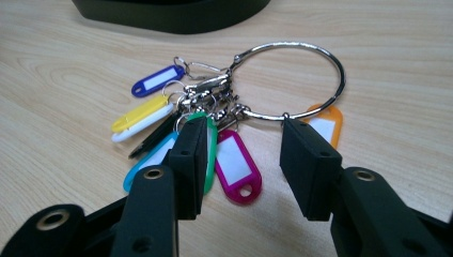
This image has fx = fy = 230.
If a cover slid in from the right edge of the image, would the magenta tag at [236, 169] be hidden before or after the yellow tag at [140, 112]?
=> before
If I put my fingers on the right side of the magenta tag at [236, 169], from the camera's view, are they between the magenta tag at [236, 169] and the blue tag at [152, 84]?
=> no
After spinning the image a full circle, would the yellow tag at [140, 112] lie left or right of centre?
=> left
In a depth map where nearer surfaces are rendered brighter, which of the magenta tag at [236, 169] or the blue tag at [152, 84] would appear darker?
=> the blue tag
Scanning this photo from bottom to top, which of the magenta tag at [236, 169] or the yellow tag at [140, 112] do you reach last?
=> the yellow tag
